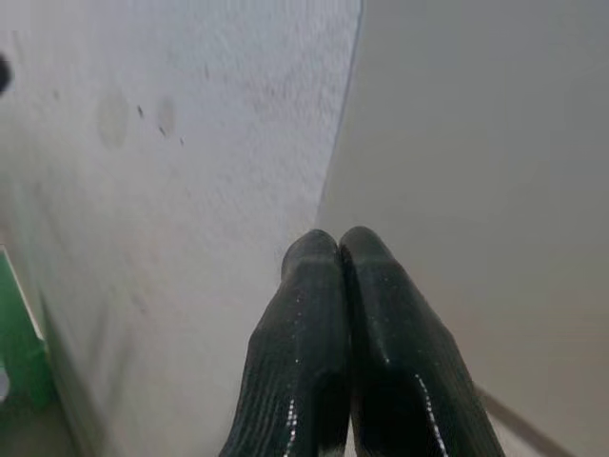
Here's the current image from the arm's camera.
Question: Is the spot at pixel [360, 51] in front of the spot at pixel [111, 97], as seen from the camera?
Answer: Yes

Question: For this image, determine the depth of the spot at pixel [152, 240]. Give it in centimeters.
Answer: Approx. 31.5 cm

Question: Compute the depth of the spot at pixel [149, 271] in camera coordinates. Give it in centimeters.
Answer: Approx. 33.6 cm

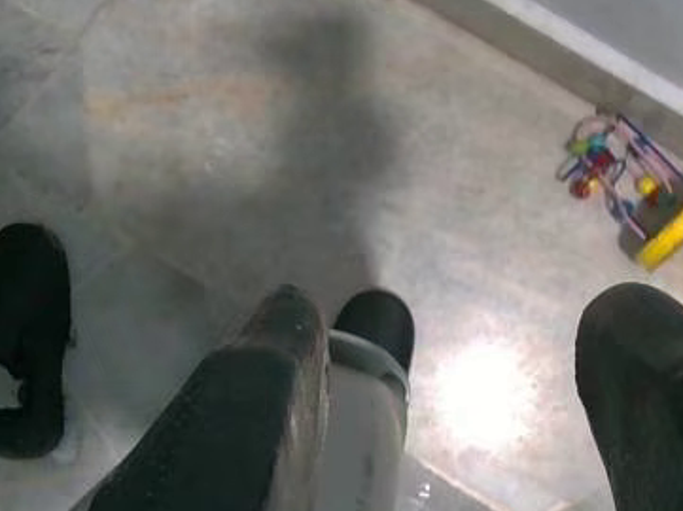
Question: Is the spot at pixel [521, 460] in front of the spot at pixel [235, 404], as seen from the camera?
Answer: No

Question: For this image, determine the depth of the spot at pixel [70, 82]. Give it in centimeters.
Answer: Approx. 69.2 cm

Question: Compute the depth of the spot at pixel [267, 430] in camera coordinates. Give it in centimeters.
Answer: Approx. 6.6 cm

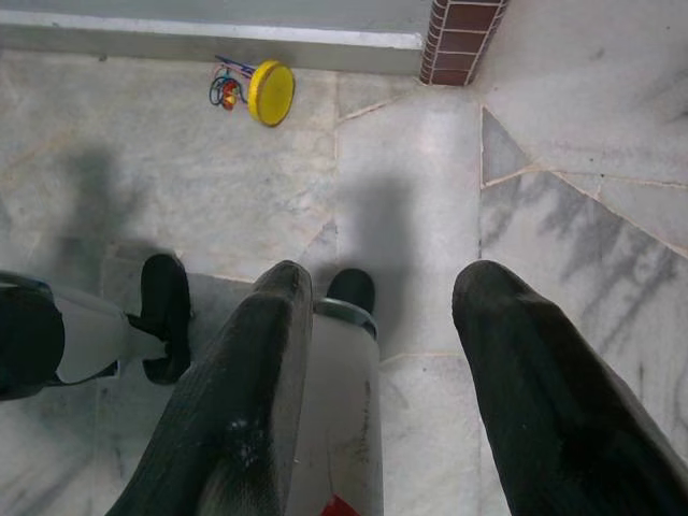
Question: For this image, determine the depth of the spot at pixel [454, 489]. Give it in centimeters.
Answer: Approx. 64.8 cm

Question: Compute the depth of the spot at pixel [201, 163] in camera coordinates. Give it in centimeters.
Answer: Approx. 68.8 cm

